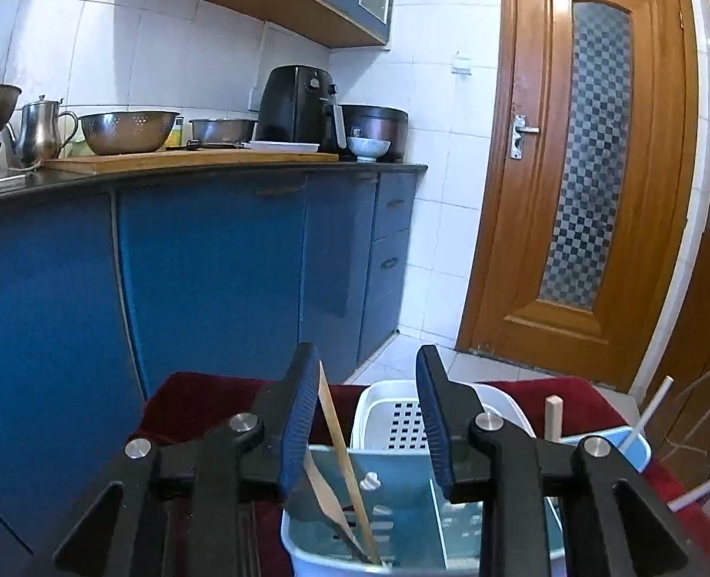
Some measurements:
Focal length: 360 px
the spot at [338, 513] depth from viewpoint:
14 cm
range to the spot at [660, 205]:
101 cm
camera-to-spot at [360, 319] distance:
131 cm
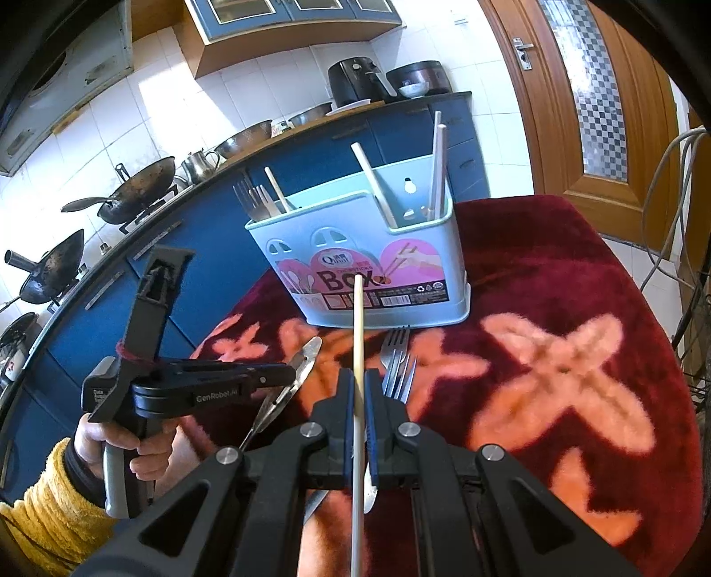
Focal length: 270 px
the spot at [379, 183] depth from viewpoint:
23 cm
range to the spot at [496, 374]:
18 cm
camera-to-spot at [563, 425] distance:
12 cm
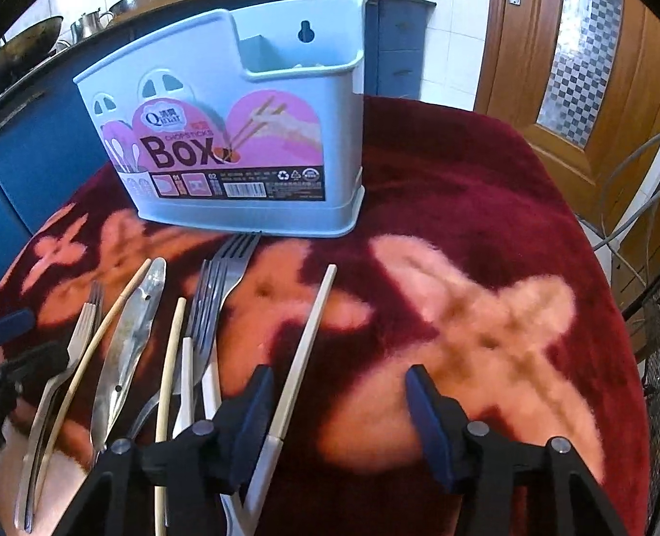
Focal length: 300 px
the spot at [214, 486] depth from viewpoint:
6 cm
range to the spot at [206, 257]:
17 cm
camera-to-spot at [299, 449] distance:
10 cm
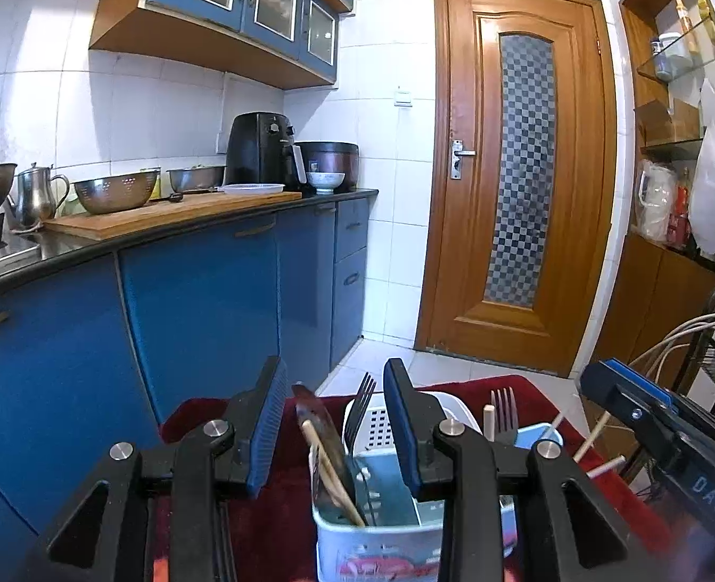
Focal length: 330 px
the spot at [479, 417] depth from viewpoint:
44 cm
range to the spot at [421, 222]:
150 cm
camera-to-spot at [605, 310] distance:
121 cm
